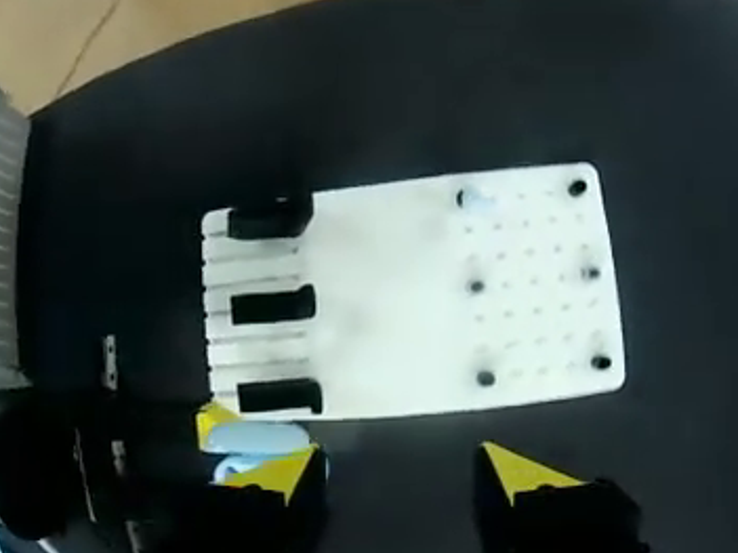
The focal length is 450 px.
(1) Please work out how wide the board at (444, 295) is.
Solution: Best guess: 16.0 centimetres.
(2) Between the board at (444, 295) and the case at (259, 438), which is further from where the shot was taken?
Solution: I think the board.
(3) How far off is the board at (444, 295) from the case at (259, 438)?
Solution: The distance is about 16.0 centimetres.
